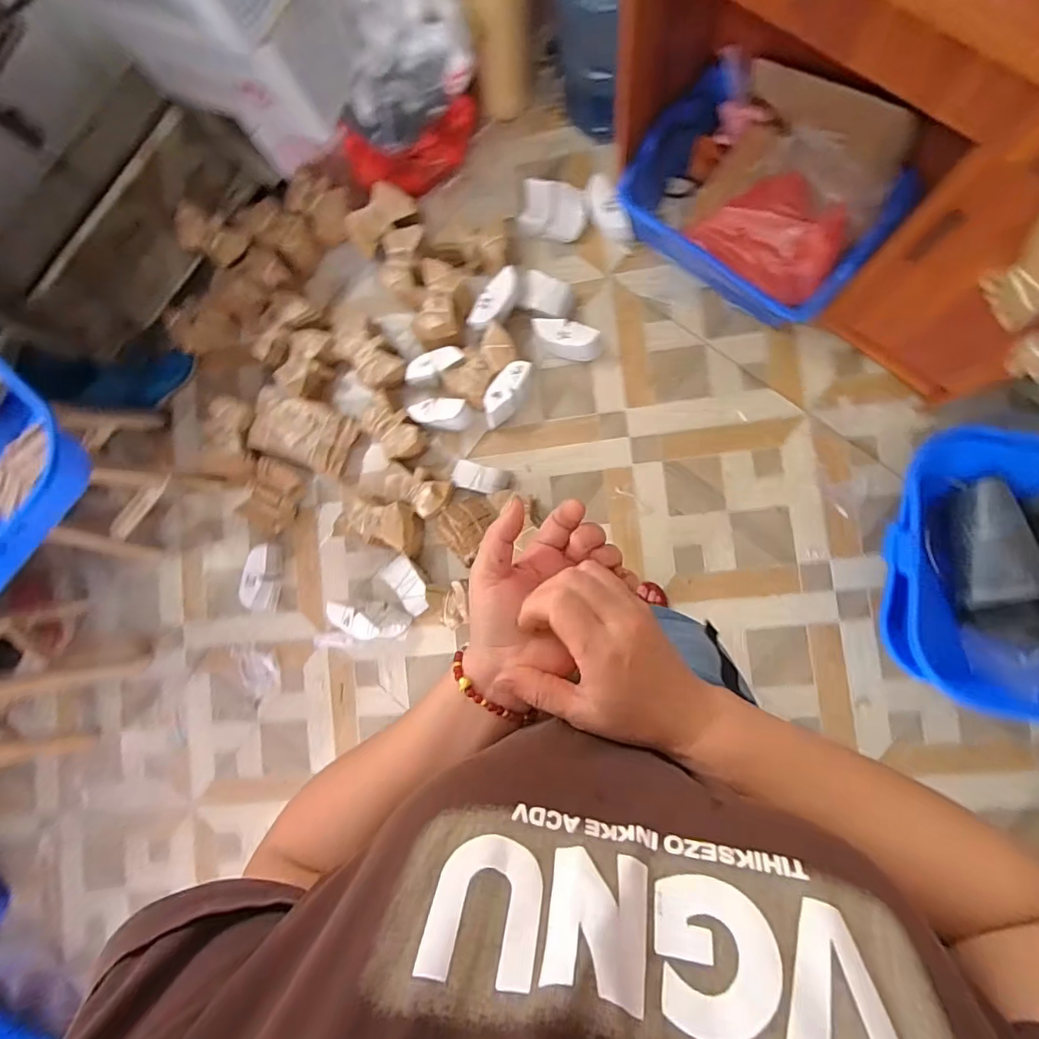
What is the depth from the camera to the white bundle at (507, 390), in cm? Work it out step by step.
Opposite edges: (521, 360), (489, 428)
Actual span across the view: about 18.8 cm
Apparent span = sqrt((521 - 489)^2 + (428 - 360)^2) = 75 px
Focal length: about 520 px
Distance from the camera = focal length * actual span / apparent span = 520 * 18.8 / 75 = 130.3 cm
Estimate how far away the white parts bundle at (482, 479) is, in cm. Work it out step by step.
Opposite edges: (451, 471), (510, 488)
Actual span across the view: about 15.5 cm
Apparent span = sqrt((510 - 451)^2 + (488 - 471)^2) = 61 px
Distance from the camera = focal length * actual span / apparent span = 520 * 15.5 / 61 = 132.1 cm
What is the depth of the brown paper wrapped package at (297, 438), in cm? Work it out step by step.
Opposite edges: (254, 410), (354, 448)
Actual span across the view: about 29.0 cm
Apparent span = sqrt((354 - 254)^2 + (448 - 410)^2) = 107 px
Distance from the camera = focal length * actual span / apparent span = 520 * 29.0 / 107 = 140.9 cm
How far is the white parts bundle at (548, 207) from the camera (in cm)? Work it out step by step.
Opposite edges: (517, 217), (588, 217)
Actual span across the view: about 18.3 cm
Apparent span = 588 - 517 = 71 px
Distance from the camera = focal length * actual span / apparent span = 520 * 18.3 / 71 = 134.0 cm
